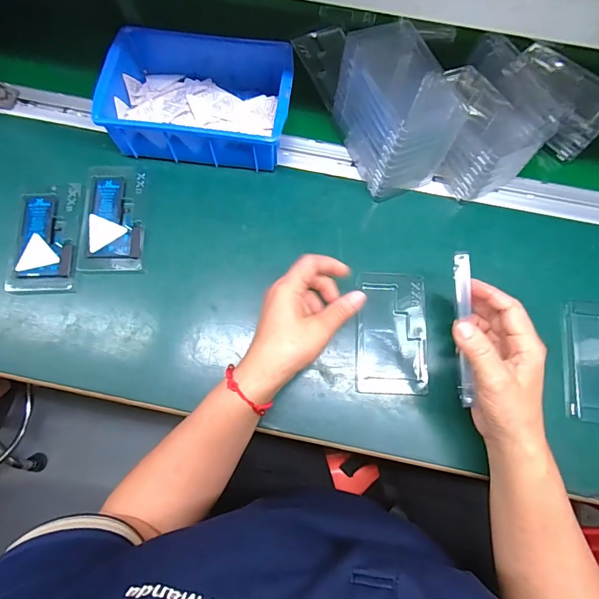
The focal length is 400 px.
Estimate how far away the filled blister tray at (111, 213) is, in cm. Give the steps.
Endpoints: (117, 166), (109, 272)
Real size ≈ 12.0 cm
Size in pixels = √((117 - 109)² + (272 - 166)²) = 106 px
Depth = focal length × real size / size in pixels = 400 × 12.0 / 106 = 45.3 cm
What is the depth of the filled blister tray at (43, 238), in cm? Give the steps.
Endpoints: (53, 186), (45, 292)
Real size ≈ 12.0 cm
Size in pixels = √((53 - 45)² + (292 - 186)²) = 106 px
Depth = focal length × real size / size in pixels = 400 × 12.0 / 106 = 45.3 cm
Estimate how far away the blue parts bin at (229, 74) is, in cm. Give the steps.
Endpoints: (94, 89), (289, 109)
Real size ≈ 22.5 cm
Size in pixels = √((289 - 94)² + (109 - 89)²) = 196 px
Depth = focal length × real size / size in pixels = 400 × 22.5 / 196 = 45.9 cm
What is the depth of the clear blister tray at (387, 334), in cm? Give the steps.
Endpoints: (393, 273), (392, 395)
Real size ≈ 13.0 cm
Size in pixels = √((393 - 392)² + (395 - 273)²) = 122 px
Depth = focal length × real size / size in pixels = 400 × 13.0 / 122 = 42.6 cm
